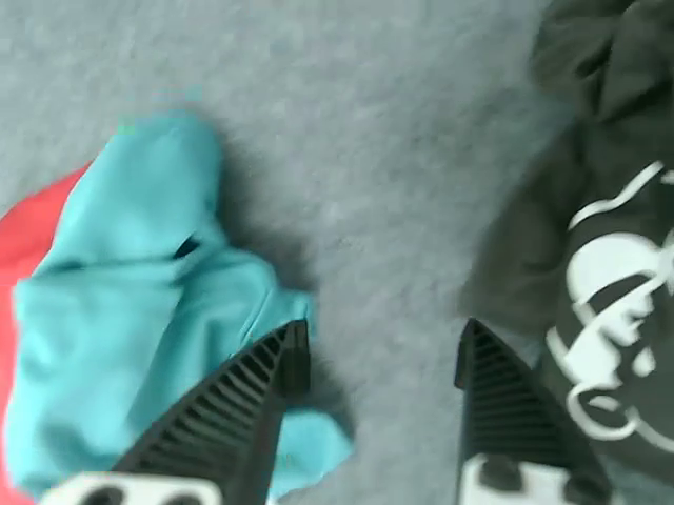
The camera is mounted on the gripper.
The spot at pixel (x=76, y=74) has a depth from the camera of 31 cm.
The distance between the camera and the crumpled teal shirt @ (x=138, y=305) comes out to 19 cm.
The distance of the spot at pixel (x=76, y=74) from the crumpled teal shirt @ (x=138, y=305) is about 20 cm.
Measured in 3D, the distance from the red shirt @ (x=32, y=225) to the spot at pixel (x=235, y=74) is 15 cm.
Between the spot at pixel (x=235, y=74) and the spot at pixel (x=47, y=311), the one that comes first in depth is the spot at pixel (x=47, y=311).
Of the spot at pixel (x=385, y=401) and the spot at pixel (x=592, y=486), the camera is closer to the spot at pixel (x=592, y=486).
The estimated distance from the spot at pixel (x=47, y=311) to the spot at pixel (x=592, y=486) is 19 cm.
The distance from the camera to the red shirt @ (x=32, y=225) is 28 cm.
